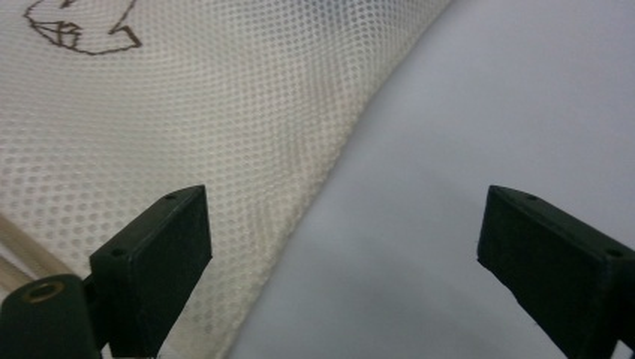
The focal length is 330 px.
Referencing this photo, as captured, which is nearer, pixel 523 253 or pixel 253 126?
pixel 523 253

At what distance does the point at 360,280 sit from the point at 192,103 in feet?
0.353

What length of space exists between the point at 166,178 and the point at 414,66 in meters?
0.142

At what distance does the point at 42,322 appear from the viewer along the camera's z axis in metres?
0.051

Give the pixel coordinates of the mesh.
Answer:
[186,127]

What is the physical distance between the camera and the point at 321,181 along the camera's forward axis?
0.459ft

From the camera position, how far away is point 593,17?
0.769ft

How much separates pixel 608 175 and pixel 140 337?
21.3 cm

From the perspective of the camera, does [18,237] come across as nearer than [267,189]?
Yes

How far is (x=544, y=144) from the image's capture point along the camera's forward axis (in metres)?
0.169

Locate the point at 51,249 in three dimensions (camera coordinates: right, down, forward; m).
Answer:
(-0.073, 0.019, 0.089)

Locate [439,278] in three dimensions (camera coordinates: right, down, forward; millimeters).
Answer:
(49, 40, 131)

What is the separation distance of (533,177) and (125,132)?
7.49 inches

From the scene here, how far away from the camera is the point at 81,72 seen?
148mm

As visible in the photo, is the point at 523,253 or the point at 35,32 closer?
the point at 523,253

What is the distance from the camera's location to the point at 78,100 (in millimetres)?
142

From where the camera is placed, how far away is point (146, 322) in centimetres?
6.3

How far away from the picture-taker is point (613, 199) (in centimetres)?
15.9
